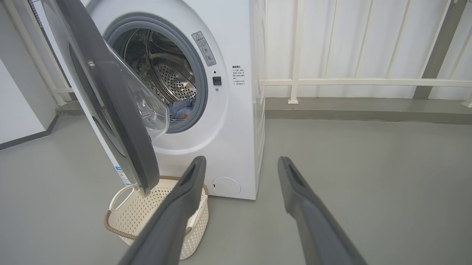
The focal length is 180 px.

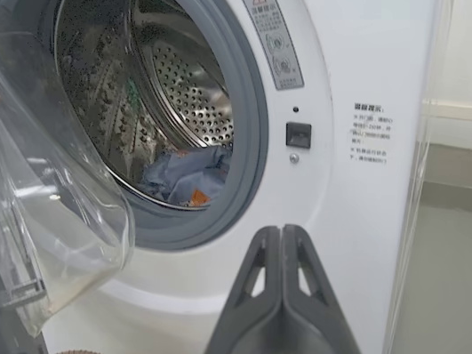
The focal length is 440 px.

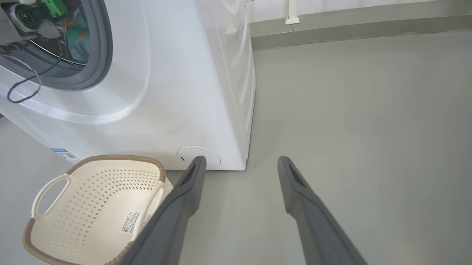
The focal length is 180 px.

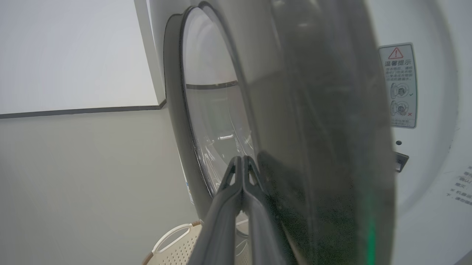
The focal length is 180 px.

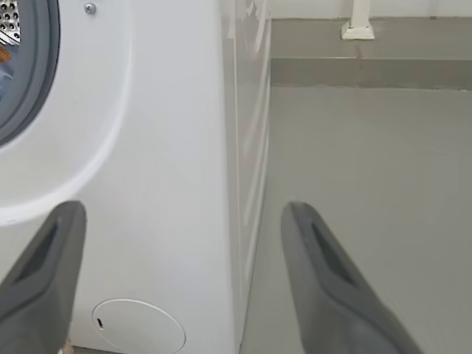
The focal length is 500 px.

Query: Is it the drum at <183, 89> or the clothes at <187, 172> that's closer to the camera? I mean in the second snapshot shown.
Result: The clothes.
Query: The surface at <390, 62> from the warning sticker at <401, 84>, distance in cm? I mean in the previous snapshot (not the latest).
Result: About 2.0 centimetres.
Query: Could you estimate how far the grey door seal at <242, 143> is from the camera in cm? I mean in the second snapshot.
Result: About 37.5 centimetres.
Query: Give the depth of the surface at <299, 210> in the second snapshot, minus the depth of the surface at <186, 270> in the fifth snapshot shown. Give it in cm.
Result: -6.8 centimetres.
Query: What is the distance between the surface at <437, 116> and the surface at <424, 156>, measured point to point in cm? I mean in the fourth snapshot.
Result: About 3.6 centimetres.
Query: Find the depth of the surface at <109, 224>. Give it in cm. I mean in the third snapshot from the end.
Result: About 44.2 centimetres.
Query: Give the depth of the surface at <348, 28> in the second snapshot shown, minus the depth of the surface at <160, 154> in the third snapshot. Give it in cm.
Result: -14.9 centimetres.
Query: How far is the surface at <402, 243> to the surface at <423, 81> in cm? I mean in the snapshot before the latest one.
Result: About 16.1 centimetres.
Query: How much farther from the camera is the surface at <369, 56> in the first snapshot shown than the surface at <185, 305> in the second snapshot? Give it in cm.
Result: 55.2 centimetres.
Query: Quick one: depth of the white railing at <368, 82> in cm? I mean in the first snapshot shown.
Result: About 109.5 centimetres.
